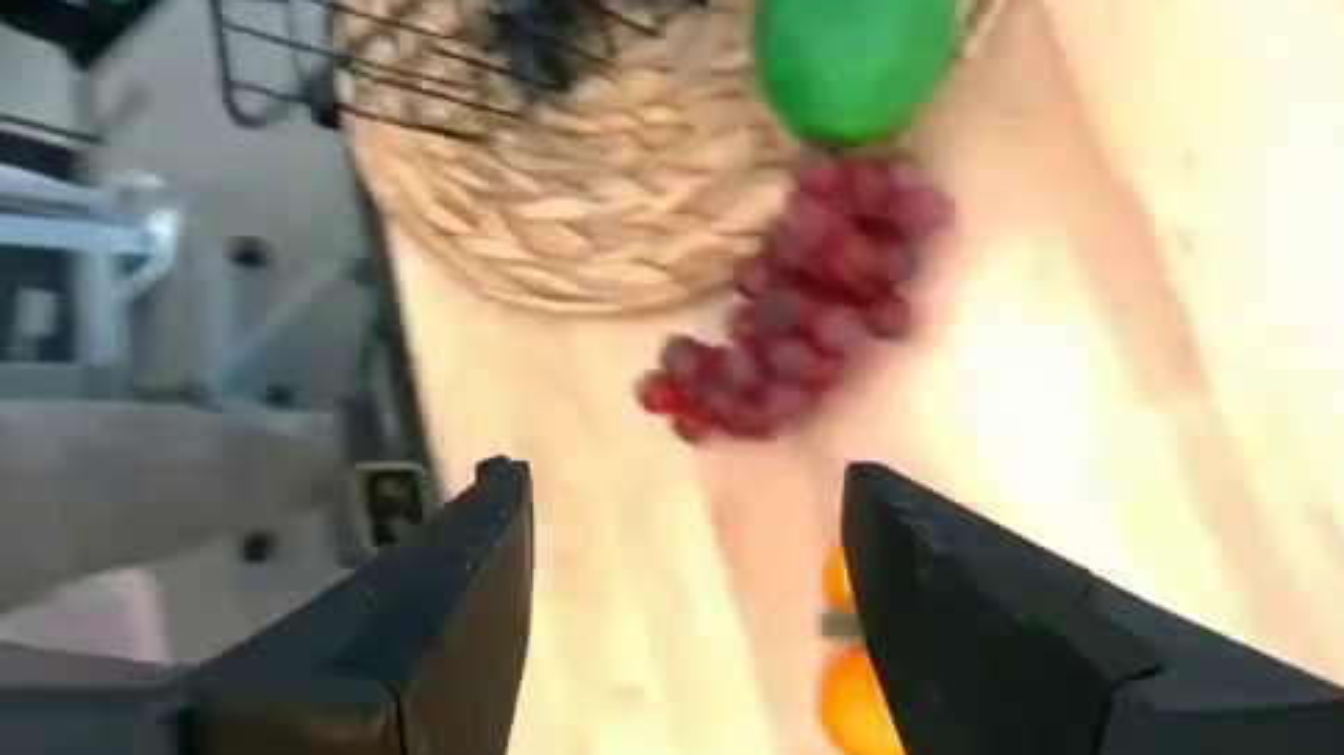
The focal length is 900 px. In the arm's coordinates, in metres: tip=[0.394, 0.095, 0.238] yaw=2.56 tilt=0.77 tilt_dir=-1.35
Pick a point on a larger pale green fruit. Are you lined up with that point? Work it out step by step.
Larger pale green fruit: at (853, 34)
Spot straight below the gripper: (1055, 484)
Offset right in the image ≈ -0.036 m
Offset up in the image ≈ 0.143 m
Image right, in the arm's axes = (cos(yaw), sin(yaw)) = (cos(2.56), sin(2.56)) = (-0.836, 0.549)
Image up, in the arm's axes = (-sin(yaw), cos(yaw)) = (-0.549, -0.836)
Move = offset right × image right + offset up × image up = -0.036 × (-0.836, 0.549) + 0.143 × (-0.549, -0.836) = (-0.048, -0.139) m
Target = tip + move = (0.394, 0.095) + (-0.048, -0.139) = (0.346, -0.044) m
Distance to move = √((-0.048)² + (-0.139)²) = 0.147 m
Lined up (within 0.02 m)? 0.147 ≥ 0.02, so no
